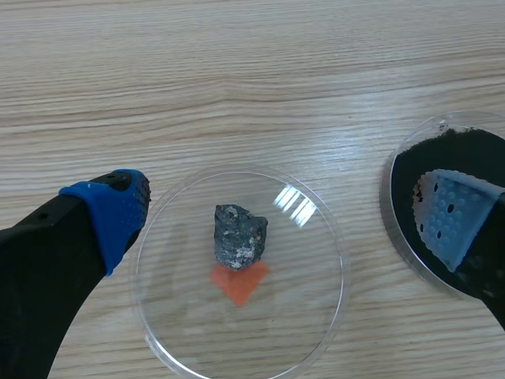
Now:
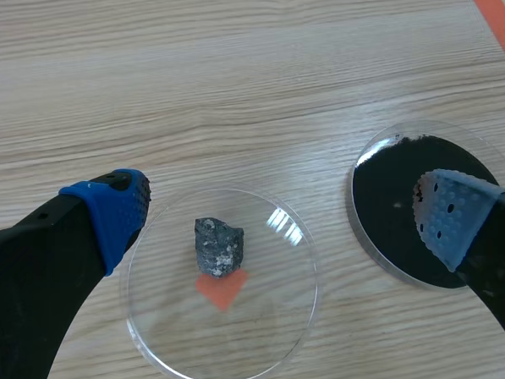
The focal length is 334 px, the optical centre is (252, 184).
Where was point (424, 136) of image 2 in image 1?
[471, 129]
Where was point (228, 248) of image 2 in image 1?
[251, 240]
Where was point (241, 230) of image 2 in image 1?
[265, 220]
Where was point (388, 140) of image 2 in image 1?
[431, 131]
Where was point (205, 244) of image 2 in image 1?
[225, 233]
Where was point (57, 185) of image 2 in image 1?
[64, 156]
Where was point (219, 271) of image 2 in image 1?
[238, 264]
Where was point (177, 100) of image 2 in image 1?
[200, 68]
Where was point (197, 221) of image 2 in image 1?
[218, 207]
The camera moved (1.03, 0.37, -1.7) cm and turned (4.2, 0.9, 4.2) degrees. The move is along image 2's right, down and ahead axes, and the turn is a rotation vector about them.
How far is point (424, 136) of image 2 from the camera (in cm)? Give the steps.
Same point in image 1: (471, 129)
Lens distortion: small
Corrected for the turn = (471, 129) rotated by (-4.2, -0.9, -4.2) degrees = (458, 139)
Shift in x = 458 − 424 = 34 px
Pixels from centre = 458 − 252 = 206 px
Depth = (focal length × move right − pixels from centre × move ahead) / shift = (334 × 1.03 − 206 × (-1.7)) / 34 = (344.02 − (-350.2)) / 34 = 694.22 / 34 = 20.4 cm
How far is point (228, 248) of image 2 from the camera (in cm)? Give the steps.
Same point in image 1: (251, 240)
Lens distortion: small
Corrected for the turn = (251, 240) rotated by (-4.2, -0.9, -4.2) degrees = (251, 266)
Shift in x = 251 − 228 = 23 px
Pixels from centre = 251 − 252 = -1 px
Depth = (focal length × move right − pixels from centre × move ahead) / shift = (334 × 1.03 − (-1) × (-1.7)) / 23 = (344.02 − 1.7) / 23 = 342.32 / 23 = 14.9 cm
